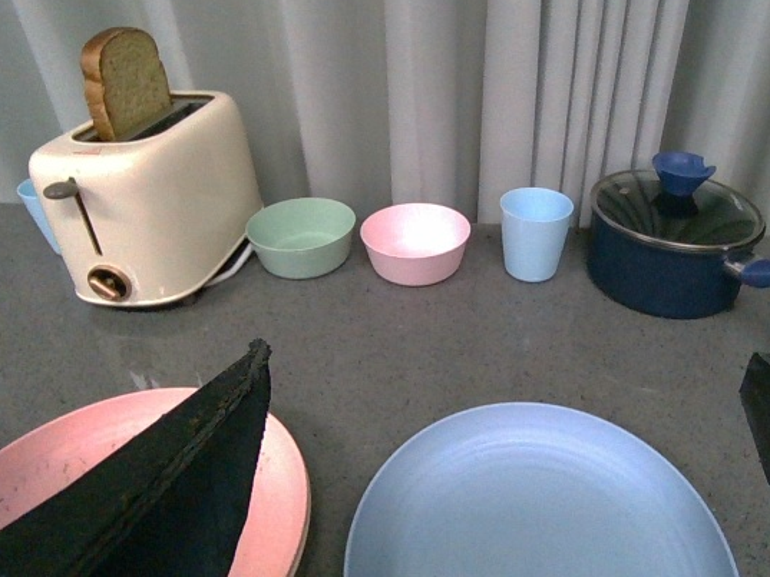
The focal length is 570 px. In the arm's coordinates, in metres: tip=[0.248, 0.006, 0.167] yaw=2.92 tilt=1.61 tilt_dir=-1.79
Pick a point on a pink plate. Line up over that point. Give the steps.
Pink plate: pixel (50, 456)
Going straight down, the gripper lands: below the picture
Offset right in the picture ≈ -0.291 m
Offset up in the picture ≈ 0.193 m
Picture right, in the arm's axes = (cos(yaw), sin(yaw)) = (cos(2.92), sin(2.92)) = (-0.976, 0.220)
Picture up, in the arm's axes = (-sin(yaw), cos(yaw)) = (-0.220, -0.976)
Move = offset right · picture right + offset up · picture up = -0.291 · (-0.976, 0.220) + 0.193 · (-0.220, -0.976) = (0.242, -0.252) m
Goal = tip + move = (0.248, 0.006) + (0.242, -0.252) = (0.490, -0.246) m
Length of the move = √(0.242² + (-0.252)²) = 0.349 m
Lined up to begin with (within 0.02 m)? 0.349 ≥ 0.02, so no
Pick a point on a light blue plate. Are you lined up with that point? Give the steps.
Light blue plate: pixel (506, 490)
Going straight down, the gripper lands: below the picture
Offset right in the picture ≈ 0.019 m
Offset up in the picture ≈ 0.184 m
Picture right, in the arm's axes = (cos(yaw), sin(yaw)) = (cos(2.92), sin(2.92)) = (-0.976, 0.220)
Picture up, in the arm's axes = (-sin(yaw), cos(yaw)) = (-0.220, -0.976)
Move = offset right · picture right + offset up · picture up = 0.019 · (-0.976, 0.220) + 0.184 · (-0.220, -0.976) = (-0.059, -0.175) m
Goal = tip + move = (0.248, 0.006) + (-0.059, -0.175) = (0.189, -0.169) m
Length of the move = √((-0.059)² + (-0.175)²) = 0.185 m
Lined up (within 0.02 m)? 0.185 ≥ 0.02, so no
